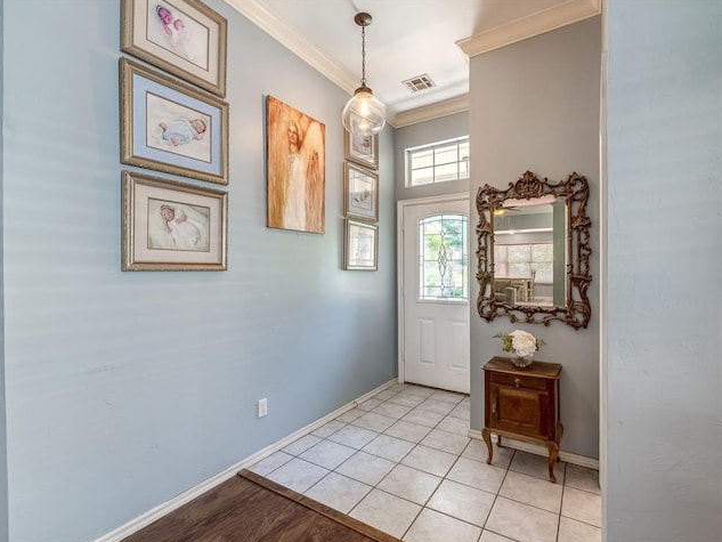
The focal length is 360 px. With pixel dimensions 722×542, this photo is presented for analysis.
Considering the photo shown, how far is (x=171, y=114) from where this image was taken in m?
1.89

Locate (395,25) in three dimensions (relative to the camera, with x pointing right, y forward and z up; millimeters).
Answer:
(246, 2573, 1769)

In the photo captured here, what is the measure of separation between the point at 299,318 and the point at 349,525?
1.40 m

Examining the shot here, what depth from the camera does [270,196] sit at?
98.2 inches

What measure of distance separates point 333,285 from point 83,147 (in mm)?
1968

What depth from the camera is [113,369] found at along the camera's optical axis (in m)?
1.69

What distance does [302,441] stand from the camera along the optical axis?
107 inches

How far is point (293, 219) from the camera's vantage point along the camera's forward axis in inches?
105

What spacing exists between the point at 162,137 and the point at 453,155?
284cm

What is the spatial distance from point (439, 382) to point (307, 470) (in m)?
1.97

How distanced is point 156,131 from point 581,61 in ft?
8.73

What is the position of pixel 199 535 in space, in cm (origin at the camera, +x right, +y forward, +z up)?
(-79, 174, -129)

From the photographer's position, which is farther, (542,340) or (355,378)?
(355,378)

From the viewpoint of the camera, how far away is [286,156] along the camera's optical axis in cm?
261

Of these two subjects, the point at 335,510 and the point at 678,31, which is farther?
the point at 335,510

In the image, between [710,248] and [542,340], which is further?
[542,340]

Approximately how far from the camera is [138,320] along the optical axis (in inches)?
70.2

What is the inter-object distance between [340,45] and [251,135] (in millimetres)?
1124

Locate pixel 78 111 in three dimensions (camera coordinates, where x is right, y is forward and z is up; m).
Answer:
(-1.24, 1.57, 0.70)

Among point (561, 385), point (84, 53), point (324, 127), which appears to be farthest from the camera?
point (324, 127)

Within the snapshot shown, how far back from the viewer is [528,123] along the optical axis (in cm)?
256

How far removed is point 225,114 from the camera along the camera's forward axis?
2163mm

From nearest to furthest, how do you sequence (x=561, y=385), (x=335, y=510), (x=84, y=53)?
(x=84, y=53)
(x=335, y=510)
(x=561, y=385)
